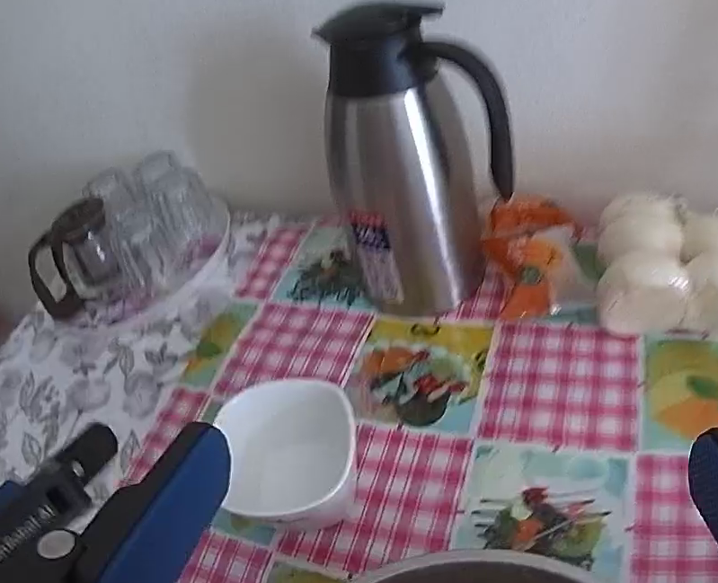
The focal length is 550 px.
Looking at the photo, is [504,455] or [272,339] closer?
[504,455]

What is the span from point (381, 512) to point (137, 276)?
389mm

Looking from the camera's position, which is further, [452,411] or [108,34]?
[108,34]

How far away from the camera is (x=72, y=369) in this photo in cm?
57.4

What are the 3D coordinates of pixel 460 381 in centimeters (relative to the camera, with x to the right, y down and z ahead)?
(8.2, 7.5, 44.6)

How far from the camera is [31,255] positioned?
0.577 m

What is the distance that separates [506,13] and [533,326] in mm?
293

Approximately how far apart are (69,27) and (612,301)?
0.772 metres

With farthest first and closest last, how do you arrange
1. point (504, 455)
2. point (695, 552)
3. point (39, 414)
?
point (39, 414) → point (504, 455) → point (695, 552)

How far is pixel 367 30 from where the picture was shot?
1.198 feet

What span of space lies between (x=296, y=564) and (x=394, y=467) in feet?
0.347

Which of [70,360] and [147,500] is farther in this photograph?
[70,360]

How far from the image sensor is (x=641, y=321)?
1.348 ft

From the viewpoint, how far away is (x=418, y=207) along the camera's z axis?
442mm

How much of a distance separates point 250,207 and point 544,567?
0.599 metres

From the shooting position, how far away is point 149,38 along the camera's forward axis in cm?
61.6

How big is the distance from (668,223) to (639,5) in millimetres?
202

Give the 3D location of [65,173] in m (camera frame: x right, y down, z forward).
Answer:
(-0.526, -0.195, 0.860)

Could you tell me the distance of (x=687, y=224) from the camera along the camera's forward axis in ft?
1.388

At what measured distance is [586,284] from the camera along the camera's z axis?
45.3cm

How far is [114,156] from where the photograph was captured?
30.70 inches

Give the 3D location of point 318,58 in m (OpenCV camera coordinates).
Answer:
(-0.050, -0.249, 0.559)

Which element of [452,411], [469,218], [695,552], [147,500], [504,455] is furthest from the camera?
[469,218]
